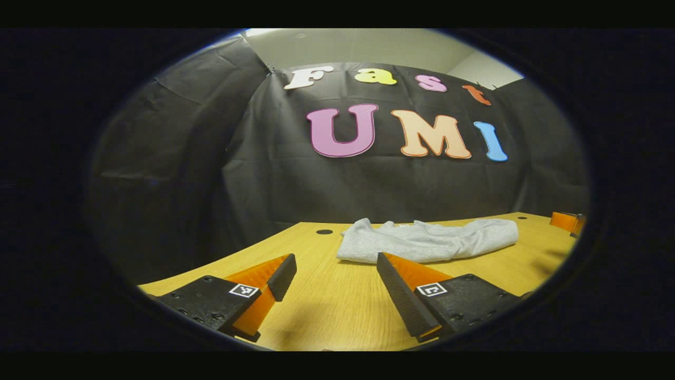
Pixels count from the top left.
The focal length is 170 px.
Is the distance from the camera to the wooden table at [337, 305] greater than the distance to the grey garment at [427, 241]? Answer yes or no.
no
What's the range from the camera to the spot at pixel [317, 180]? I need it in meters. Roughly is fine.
It's 0.66 meters away.
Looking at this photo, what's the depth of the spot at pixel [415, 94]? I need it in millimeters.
603 millimeters, roughly.
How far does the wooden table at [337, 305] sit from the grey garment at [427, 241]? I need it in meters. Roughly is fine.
Somewhere around 0.27 meters.
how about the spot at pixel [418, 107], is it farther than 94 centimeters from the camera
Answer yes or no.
no
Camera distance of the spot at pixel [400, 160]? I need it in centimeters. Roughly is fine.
61 centimeters.
